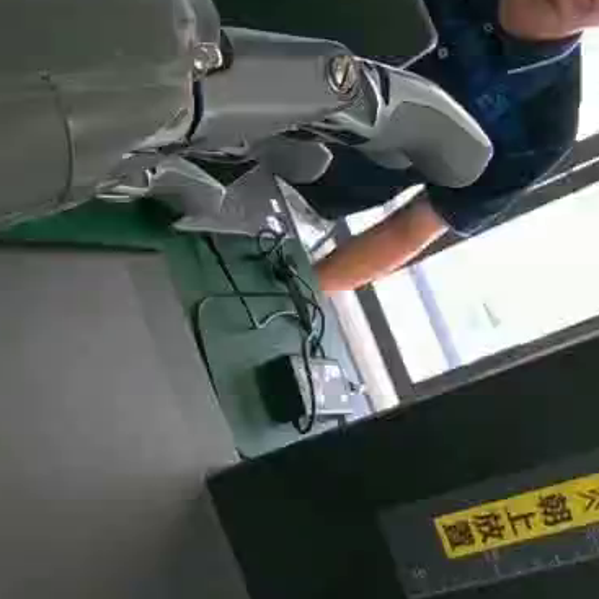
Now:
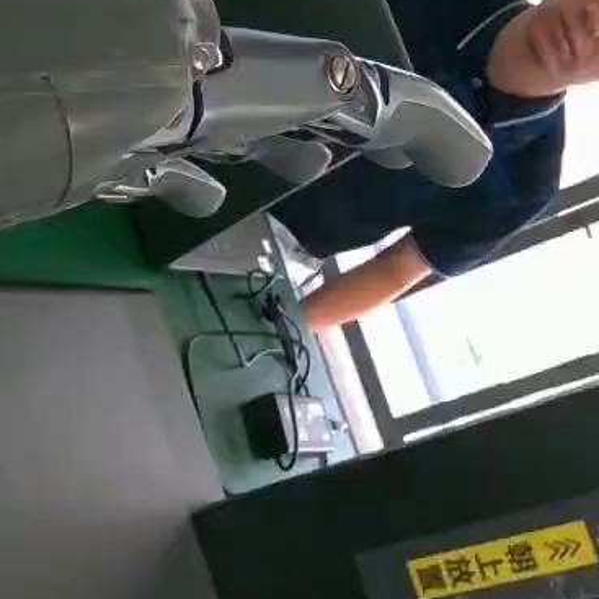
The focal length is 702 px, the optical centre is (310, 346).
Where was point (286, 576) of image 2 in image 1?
[308, 539]
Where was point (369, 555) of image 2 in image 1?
[393, 513]
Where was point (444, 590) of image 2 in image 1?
[474, 546]
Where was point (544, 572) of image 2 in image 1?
[579, 523]
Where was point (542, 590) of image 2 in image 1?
[578, 542]
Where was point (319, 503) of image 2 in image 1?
[339, 461]
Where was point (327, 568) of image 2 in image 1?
[350, 529]
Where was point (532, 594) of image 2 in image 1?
[568, 547]
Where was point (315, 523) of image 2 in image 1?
[336, 482]
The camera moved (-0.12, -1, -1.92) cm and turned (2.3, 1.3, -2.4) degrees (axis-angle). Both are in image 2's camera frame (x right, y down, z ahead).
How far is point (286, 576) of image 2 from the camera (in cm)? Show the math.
Same point in image 1: (308, 539)
Lens distortion: small
With the camera's turn undone = (308, 539) rotated by (-2.3, -1.3, 2.4) degrees = (283, 569)
Parallax in y = 569 − 576 = -7 px, too small to triangulate
Depth ≈ 38.1 cm
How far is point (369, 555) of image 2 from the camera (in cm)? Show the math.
Same point in image 1: (393, 513)
Lens distortion: small
With the camera's turn undone = (393, 513) rotated by (-2.3, -1.3, 2.4) degrees = (370, 546)
Parallax in y = 546 − 555 = -9 px, too small to triangulate
Depth ≈ 36.4 cm
